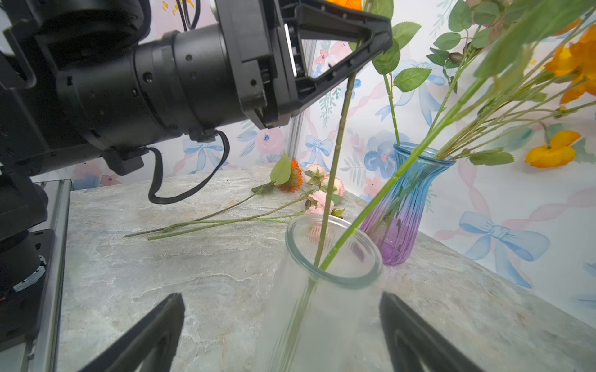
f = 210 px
The depth at the point at (399, 321) is 3.1 in.
Looking through the camera, the point at (425, 95) is about 21.8 in away.
Of the point at (257, 154) and the point at (227, 192), the more distant from the viewpoint is the point at (257, 154).
From the viewpoint of this photo, the point at (374, 85) is 25.6 in away.
From the viewpoint of this photo, the point at (499, 201) is 18.6 in away.
